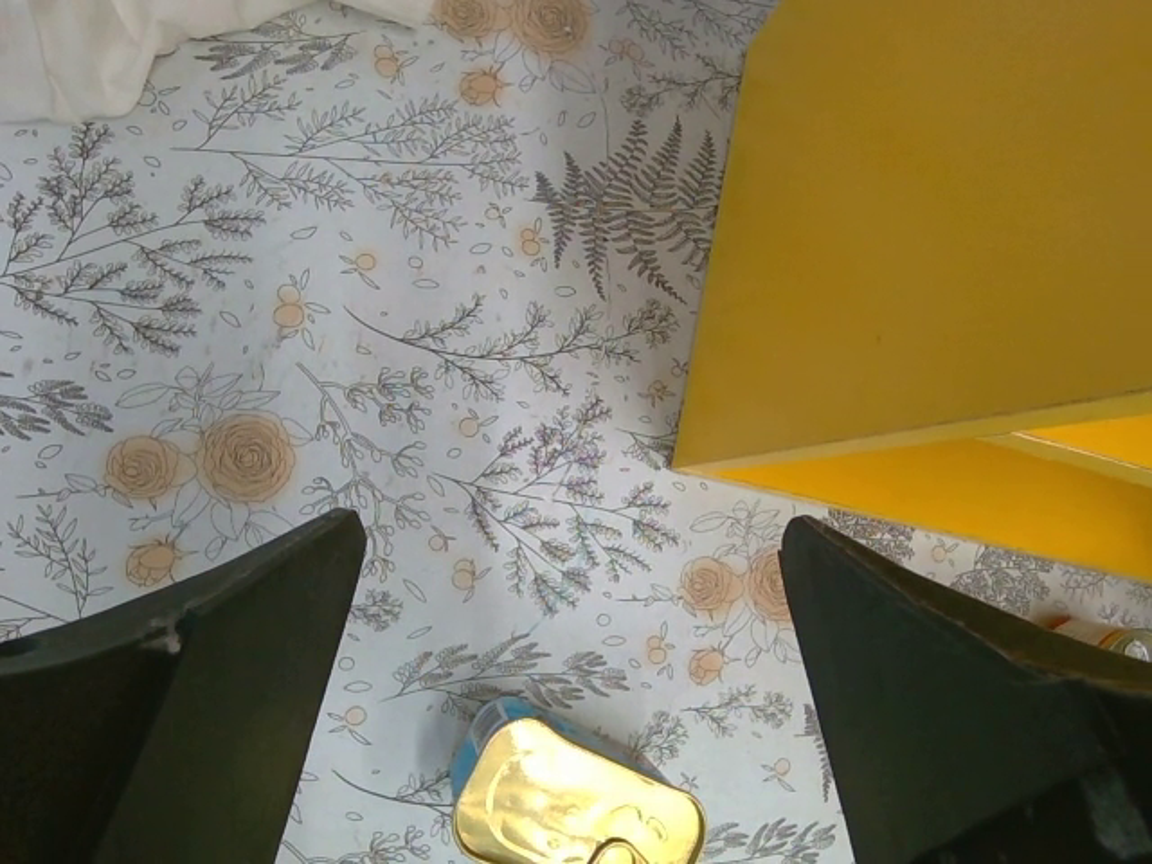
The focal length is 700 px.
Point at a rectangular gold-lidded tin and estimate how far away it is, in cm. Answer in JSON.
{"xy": [549, 792], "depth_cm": 26.9}
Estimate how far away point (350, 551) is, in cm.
14.7
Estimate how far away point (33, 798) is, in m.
0.064
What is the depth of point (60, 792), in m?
0.067
